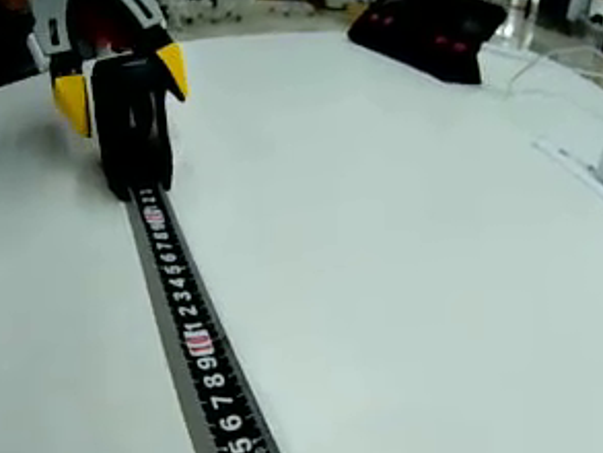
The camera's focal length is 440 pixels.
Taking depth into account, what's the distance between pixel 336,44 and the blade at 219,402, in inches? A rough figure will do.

24 inches.

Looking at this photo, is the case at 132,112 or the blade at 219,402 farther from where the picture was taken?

The case.

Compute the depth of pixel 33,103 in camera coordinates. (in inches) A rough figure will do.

18 inches.

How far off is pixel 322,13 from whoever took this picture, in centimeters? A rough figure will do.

419 centimeters.

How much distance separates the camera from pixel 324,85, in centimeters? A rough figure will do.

47 centimeters.

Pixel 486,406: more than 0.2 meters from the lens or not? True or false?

False.

